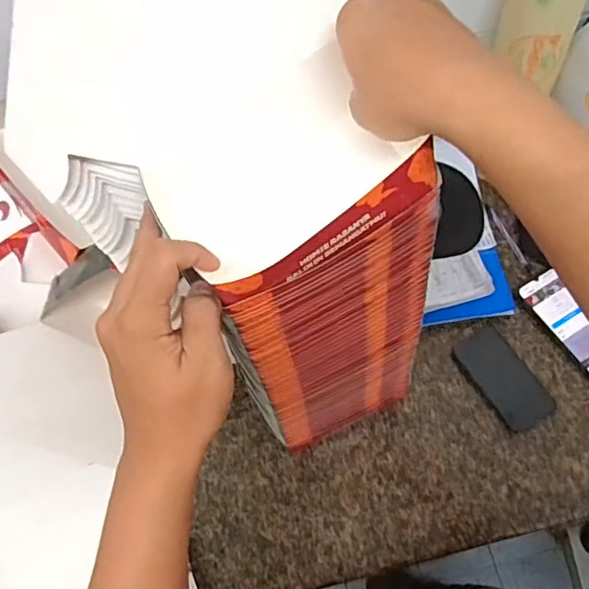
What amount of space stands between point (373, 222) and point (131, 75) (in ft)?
0.583

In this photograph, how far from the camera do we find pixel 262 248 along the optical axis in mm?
458

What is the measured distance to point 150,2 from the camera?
37.2 cm

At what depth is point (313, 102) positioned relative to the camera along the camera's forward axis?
435mm

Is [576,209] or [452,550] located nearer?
[576,209]

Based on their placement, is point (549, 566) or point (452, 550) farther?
point (549, 566)

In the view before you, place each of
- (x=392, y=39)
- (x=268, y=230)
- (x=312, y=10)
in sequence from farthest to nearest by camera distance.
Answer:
(x=268, y=230) → (x=312, y=10) → (x=392, y=39)

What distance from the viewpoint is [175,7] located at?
0.379 meters

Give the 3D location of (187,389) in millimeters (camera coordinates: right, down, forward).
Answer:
(-63, 59, 335)

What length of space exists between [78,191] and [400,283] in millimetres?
252

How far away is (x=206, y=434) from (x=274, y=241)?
17.8 cm

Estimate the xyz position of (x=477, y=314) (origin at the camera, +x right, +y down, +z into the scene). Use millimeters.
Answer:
(259, 31, 767)

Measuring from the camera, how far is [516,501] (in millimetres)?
643

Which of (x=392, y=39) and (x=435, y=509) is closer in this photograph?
(x=392, y=39)

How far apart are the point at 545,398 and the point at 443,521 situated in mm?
219

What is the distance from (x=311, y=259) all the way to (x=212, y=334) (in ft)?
0.273

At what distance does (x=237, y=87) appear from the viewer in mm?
417

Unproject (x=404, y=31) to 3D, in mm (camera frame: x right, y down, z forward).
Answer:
(65, -147, 342)

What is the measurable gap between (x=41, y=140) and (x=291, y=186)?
17.2 cm

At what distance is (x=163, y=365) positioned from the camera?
1.094ft

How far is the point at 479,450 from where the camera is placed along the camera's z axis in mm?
682

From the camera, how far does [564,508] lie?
2.087 ft

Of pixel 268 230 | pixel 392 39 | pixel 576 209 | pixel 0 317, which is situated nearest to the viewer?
pixel 576 209
